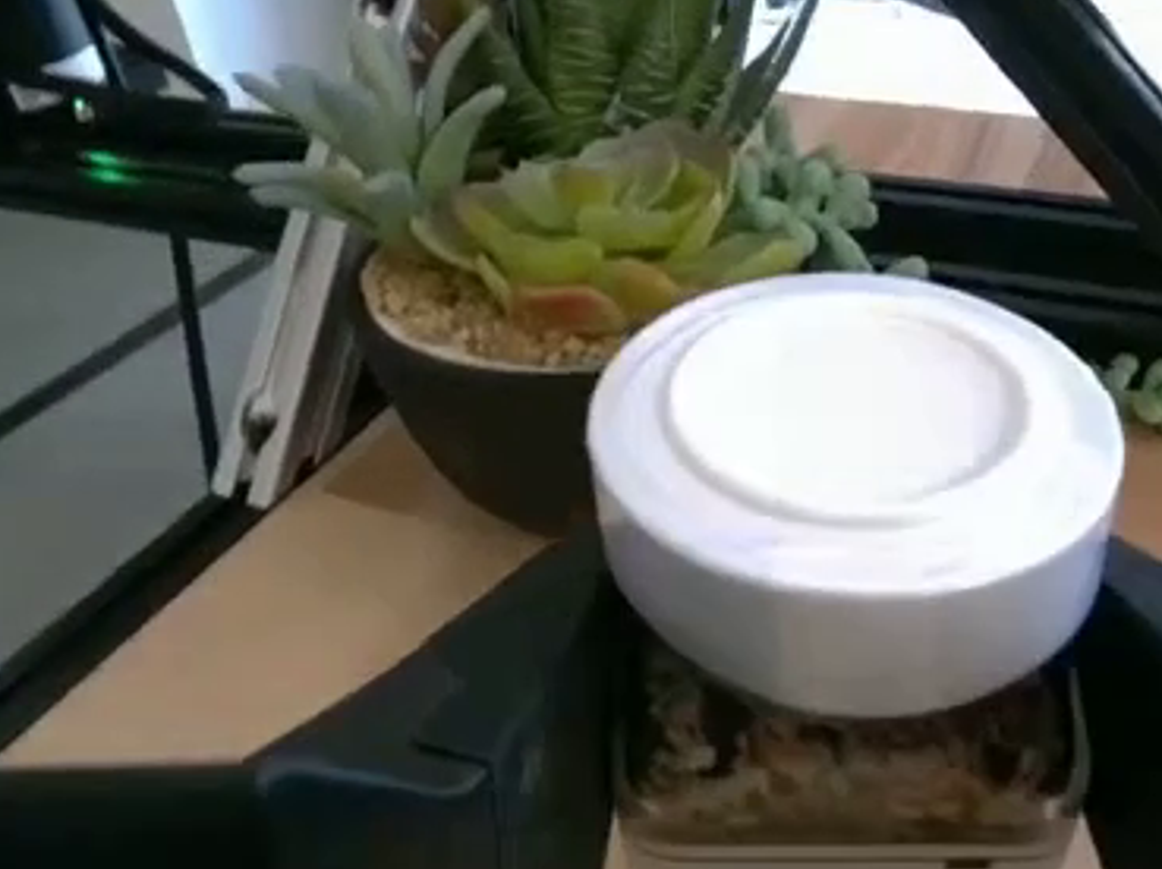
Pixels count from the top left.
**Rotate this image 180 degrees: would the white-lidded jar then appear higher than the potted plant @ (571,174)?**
yes

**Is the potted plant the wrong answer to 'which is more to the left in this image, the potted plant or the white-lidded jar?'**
no

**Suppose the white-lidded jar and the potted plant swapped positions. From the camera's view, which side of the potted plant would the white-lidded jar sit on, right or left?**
left

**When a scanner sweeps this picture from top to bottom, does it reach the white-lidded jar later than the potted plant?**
yes

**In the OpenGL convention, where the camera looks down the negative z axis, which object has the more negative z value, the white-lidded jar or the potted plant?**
the potted plant

